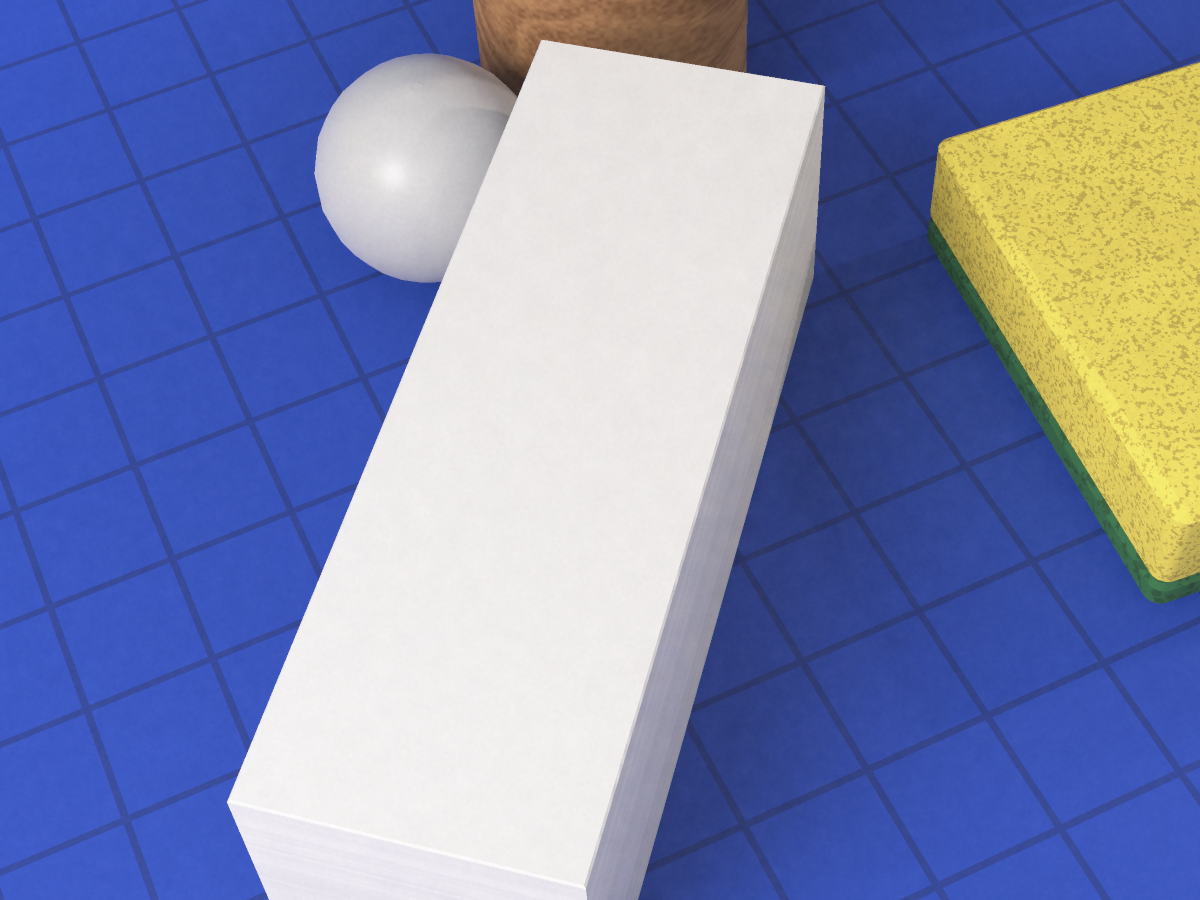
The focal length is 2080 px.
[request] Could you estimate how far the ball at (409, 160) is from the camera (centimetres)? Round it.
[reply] 37 centimeters.
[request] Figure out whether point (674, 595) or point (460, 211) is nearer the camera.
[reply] Point (674, 595).
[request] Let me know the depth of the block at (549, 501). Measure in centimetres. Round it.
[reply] 31 centimeters.
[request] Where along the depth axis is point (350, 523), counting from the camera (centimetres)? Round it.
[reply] 31 centimeters.
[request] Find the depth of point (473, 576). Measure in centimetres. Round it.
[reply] 30 centimeters.
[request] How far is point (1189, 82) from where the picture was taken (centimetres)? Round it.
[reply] 39 centimeters.
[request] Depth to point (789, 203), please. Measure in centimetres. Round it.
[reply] 34 centimeters.
